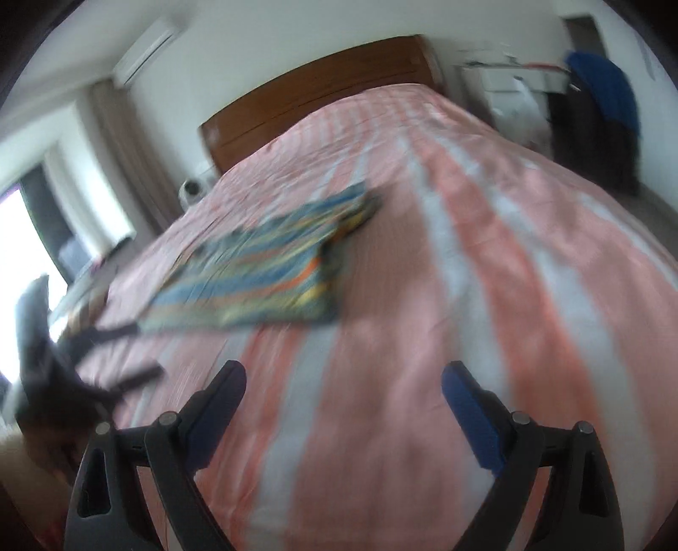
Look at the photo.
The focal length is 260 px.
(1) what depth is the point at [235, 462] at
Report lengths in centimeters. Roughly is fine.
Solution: 14 cm
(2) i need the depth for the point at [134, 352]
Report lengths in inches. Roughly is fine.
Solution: 11 in
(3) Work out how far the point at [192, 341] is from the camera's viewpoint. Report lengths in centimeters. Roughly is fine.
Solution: 26 cm
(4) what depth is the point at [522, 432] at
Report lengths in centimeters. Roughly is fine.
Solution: 6 cm
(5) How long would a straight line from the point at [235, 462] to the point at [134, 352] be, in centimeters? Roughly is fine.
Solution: 28 cm
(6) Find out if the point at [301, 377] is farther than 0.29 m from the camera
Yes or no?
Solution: no
